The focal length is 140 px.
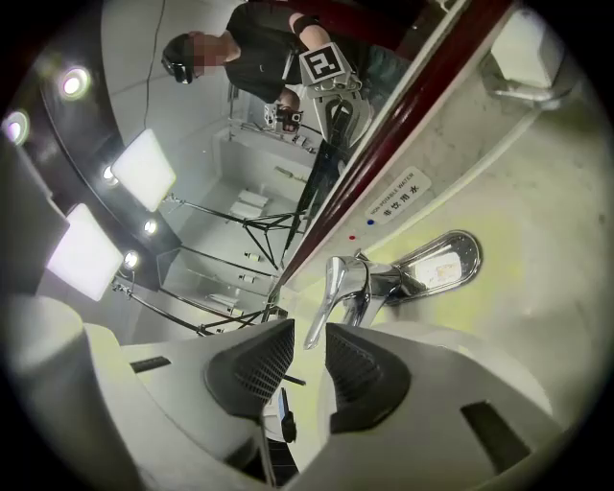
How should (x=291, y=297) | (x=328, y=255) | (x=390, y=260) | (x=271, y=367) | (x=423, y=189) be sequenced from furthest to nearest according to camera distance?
(x=291, y=297) > (x=328, y=255) > (x=390, y=260) > (x=423, y=189) > (x=271, y=367)

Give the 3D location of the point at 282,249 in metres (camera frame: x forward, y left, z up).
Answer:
(1.626, 0.297, -0.017)

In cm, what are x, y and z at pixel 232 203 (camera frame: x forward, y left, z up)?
(164.5, 94.9, 55.7)

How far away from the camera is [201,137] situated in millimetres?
1127

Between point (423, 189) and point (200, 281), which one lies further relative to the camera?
point (200, 281)

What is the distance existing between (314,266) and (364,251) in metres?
0.16

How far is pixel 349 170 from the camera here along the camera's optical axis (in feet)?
0.54

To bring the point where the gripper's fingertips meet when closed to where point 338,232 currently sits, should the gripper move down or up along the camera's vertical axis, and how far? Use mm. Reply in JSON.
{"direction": "up", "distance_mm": 82}

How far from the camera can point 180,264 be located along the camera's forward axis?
1200mm

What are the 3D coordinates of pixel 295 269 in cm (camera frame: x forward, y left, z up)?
(45.9, 4.1, -7.0)

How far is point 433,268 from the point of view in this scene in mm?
148

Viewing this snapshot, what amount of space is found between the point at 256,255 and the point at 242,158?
1223 mm

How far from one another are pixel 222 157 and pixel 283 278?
1898 millimetres

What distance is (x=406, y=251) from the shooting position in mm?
199

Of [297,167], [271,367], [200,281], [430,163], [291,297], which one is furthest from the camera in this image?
[297,167]

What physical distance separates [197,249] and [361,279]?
166.7cm

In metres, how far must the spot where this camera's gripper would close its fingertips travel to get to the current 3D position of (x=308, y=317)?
0.35

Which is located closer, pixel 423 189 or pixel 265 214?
pixel 423 189

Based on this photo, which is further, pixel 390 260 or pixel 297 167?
pixel 297 167

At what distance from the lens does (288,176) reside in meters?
1.69

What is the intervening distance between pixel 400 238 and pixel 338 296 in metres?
0.15

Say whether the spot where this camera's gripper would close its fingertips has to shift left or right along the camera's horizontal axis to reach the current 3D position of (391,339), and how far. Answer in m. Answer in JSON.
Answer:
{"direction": "right", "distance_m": 0.053}

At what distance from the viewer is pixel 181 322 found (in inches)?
19.31

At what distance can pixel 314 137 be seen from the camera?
5.834ft

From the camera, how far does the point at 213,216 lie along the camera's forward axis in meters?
1.50

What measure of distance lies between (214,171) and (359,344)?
2355 millimetres

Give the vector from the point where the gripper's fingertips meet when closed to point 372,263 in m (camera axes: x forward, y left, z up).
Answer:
(0.088, -0.098, 0.032)
